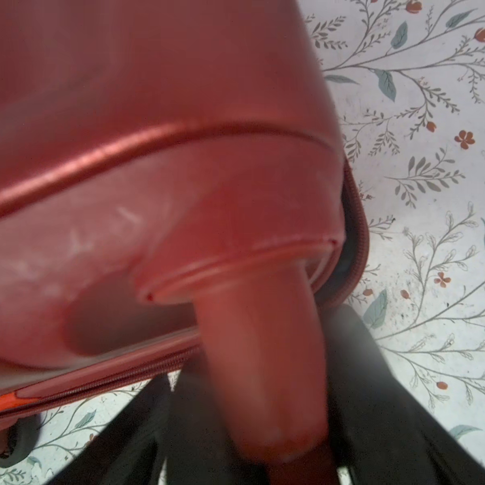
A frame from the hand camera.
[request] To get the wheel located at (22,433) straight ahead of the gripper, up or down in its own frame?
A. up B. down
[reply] B
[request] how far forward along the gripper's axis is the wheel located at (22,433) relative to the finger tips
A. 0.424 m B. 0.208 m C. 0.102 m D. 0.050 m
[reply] C
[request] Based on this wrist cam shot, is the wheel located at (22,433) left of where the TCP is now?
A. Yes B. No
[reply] A
